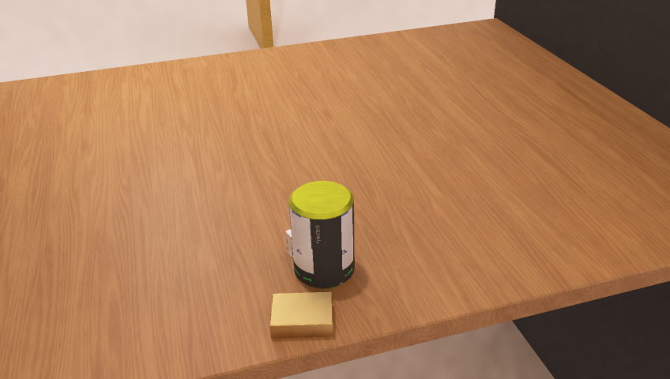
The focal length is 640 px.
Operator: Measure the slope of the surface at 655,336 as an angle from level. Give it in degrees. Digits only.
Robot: 90
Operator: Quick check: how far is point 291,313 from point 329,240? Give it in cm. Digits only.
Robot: 9
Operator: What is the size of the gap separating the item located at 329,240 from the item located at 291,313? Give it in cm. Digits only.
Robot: 2
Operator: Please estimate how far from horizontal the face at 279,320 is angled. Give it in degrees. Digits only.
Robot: 0
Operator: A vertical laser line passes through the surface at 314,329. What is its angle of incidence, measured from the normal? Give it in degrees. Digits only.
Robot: 90
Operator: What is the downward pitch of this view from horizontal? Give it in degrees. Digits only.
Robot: 34
